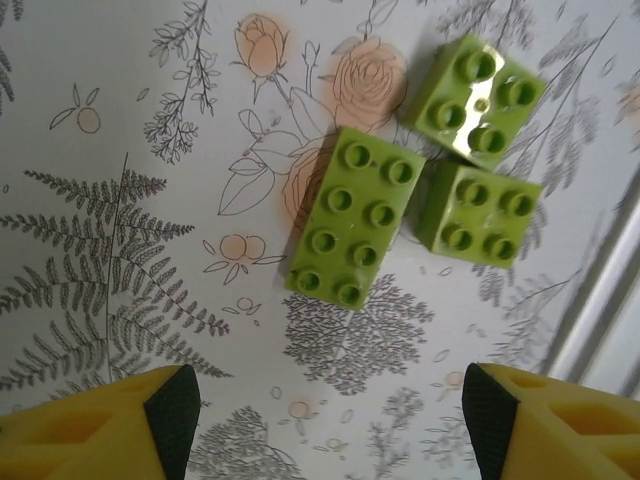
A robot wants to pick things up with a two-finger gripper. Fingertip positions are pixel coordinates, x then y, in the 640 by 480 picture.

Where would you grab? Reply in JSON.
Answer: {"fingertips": [[443, 22], [471, 271]]}

